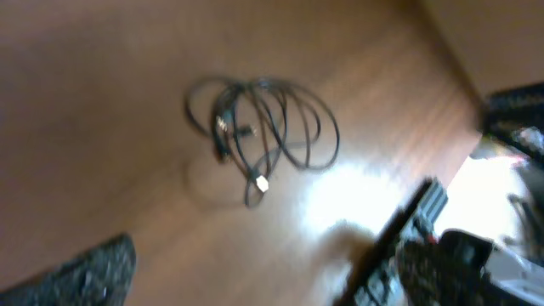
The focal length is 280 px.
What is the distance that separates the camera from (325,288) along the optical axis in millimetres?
472

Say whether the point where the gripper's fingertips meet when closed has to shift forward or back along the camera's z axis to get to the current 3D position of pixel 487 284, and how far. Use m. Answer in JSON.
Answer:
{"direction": "back", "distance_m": 0.031}

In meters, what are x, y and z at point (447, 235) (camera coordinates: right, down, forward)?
(0.266, 0.125, 0.417)

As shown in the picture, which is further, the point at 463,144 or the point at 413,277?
the point at 463,144

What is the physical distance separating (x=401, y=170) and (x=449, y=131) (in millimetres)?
211

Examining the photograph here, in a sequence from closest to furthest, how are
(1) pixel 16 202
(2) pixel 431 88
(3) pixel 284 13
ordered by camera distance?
(1) pixel 16 202 < (3) pixel 284 13 < (2) pixel 431 88

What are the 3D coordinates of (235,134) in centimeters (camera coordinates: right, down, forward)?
(-6.1, -3.1, 44.6)

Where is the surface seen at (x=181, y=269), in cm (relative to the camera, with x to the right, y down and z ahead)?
(-12.7, 16.1, 38.1)

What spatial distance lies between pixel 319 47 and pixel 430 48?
0.360 metres

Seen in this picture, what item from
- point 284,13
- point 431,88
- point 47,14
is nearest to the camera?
point 47,14

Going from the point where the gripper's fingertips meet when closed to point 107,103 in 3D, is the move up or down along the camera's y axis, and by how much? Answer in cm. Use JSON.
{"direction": "up", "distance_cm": 10.3}

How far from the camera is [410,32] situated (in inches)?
27.03

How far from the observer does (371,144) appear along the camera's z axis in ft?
1.865

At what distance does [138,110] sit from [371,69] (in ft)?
1.563

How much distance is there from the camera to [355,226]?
519 millimetres

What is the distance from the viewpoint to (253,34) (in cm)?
49.2

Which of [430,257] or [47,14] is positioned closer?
[430,257]

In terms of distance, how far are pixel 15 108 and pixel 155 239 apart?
0.767ft

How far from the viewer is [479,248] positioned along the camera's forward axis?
384 millimetres

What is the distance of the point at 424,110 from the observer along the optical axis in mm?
660

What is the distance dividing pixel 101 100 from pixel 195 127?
13.0 centimetres

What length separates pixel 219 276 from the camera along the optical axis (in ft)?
1.317

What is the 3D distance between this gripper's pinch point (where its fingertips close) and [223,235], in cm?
33.8

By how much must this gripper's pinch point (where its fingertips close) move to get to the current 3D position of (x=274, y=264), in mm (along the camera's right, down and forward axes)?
(3, 143, 344)

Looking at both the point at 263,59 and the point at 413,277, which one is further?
the point at 263,59

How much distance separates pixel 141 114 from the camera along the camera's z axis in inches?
15.45

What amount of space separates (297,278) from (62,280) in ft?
1.431
